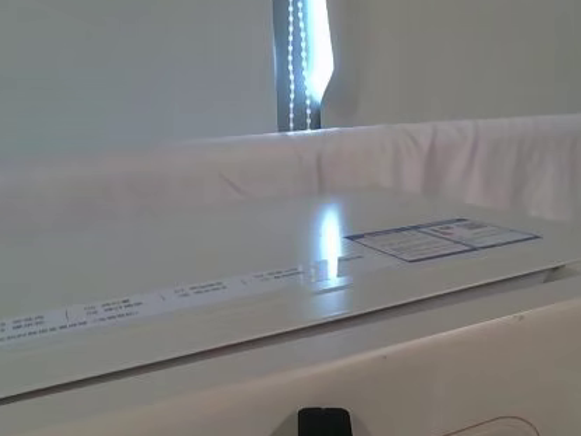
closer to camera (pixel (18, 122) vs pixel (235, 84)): pixel (18, 122)
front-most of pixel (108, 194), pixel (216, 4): pixel (108, 194)
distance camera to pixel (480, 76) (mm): 909
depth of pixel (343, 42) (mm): 812
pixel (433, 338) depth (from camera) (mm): 193
